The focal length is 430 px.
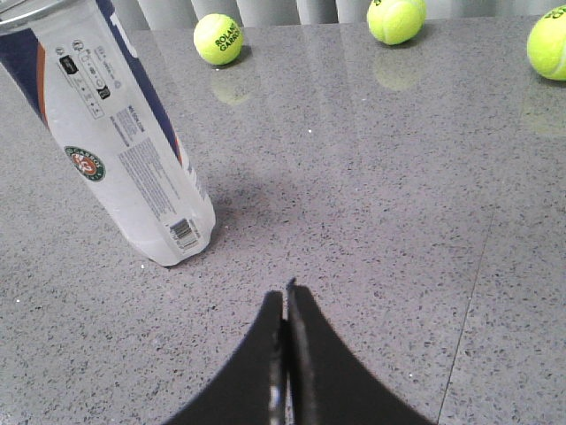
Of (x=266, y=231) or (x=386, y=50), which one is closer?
(x=266, y=231)

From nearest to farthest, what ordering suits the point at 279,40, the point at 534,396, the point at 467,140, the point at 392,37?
the point at 534,396 < the point at 467,140 < the point at 392,37 < the point at 279,40

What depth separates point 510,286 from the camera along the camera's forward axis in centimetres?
26.0

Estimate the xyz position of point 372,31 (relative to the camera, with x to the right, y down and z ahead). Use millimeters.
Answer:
(103, -204, 518)

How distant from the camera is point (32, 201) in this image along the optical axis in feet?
1.584

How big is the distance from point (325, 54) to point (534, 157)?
0.309 m

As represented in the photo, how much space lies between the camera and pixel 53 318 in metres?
0.343

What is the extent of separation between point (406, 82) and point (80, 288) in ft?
1.210

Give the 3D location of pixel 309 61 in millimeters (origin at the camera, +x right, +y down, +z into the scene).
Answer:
(29, -182, 557)

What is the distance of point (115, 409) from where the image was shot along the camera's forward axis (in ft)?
0.888

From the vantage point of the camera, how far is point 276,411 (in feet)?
0.213

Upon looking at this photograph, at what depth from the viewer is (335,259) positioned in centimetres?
31.0

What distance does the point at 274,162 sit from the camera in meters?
0.418

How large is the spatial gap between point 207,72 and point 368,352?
0.484 metres

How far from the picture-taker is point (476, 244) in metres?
0.288

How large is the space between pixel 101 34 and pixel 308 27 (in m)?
0.458

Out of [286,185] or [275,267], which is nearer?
[275,267]

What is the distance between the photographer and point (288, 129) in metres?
0.453

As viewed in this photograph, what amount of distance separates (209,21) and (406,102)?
0.311 m

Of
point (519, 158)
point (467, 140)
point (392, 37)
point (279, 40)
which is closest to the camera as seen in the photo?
point (519, 158)

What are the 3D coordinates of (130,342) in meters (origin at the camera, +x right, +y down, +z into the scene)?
(-0.109, 0.097, 0.306)

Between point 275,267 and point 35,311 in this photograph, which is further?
point 35,311
